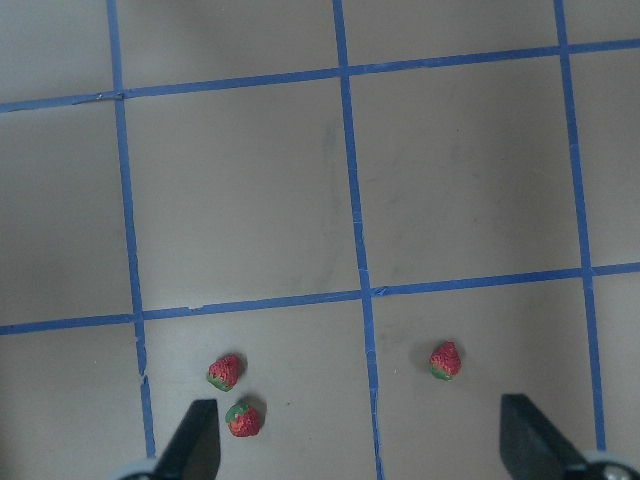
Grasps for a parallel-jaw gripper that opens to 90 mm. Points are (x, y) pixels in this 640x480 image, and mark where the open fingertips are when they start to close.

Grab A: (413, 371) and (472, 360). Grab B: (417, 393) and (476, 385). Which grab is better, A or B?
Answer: A

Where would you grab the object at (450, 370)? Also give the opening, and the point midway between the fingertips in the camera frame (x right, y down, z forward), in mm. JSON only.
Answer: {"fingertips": [[423, 378], [462, 340]], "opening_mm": 57, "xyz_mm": [127, 124, 485]}

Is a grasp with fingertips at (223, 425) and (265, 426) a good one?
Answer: Yes

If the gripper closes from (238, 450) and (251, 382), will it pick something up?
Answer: Yes

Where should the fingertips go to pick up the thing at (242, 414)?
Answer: [[220, 405], [271, 428]]

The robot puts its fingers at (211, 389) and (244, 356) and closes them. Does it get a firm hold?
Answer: Yes

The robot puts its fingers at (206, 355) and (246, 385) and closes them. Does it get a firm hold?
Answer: Yes

